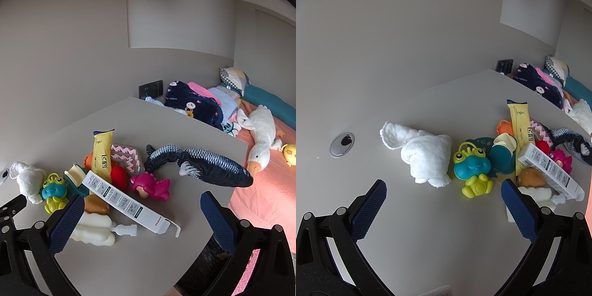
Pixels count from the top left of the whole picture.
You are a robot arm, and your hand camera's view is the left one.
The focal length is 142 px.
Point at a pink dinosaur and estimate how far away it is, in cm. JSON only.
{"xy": [151, 186], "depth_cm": 21.9}
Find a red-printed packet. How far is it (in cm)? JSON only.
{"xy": [127, 157], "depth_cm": 28.1}
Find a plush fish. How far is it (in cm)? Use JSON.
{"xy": [201, 165], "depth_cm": 21.2}
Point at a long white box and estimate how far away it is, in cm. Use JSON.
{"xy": [129, 203], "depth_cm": 19.3}
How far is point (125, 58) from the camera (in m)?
0.453
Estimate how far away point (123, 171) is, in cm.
23.7
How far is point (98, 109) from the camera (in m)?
0.496
